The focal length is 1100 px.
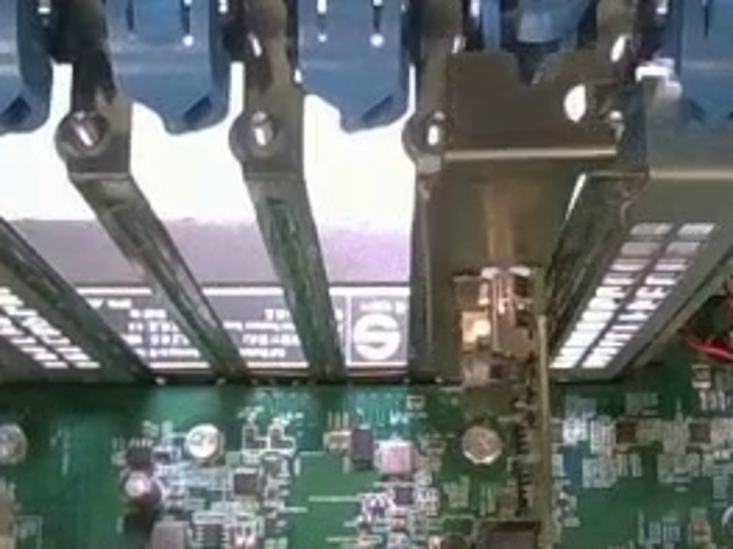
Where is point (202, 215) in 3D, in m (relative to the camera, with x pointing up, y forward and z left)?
(0.007, 0.151, 0.022)

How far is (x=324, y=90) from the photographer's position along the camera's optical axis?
12.7cm

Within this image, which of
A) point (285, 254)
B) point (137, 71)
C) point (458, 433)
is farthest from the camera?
point (458, 433)

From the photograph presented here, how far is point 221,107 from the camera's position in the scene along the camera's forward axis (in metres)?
0.13

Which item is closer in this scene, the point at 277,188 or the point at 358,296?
the point at 277,188

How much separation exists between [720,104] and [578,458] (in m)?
0.12

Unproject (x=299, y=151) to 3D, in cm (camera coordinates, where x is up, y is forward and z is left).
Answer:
(1.4, 13.4, 0.8)

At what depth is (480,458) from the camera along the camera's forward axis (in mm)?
228

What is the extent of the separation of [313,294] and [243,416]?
0.201 feet

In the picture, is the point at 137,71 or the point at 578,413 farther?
the point at 578,413

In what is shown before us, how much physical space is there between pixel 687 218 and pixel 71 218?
0.08 metres

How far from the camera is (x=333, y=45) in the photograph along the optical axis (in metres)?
0.12

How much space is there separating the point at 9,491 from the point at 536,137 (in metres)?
0.15

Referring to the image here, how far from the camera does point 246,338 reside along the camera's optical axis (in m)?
0.21

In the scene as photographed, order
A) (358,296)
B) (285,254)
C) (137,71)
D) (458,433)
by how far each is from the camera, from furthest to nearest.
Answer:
(458,433) > (358,296) > (285,254) > (137,71)

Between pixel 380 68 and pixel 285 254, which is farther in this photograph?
pixel 285 254

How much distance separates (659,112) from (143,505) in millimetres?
143

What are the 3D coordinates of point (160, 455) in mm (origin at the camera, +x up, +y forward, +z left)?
(-38, 231, 44)

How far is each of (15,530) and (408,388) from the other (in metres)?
0.09

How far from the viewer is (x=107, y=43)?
0.13 m

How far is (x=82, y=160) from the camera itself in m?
0.14

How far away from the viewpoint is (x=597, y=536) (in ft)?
0.73

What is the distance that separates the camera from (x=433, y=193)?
142 mm
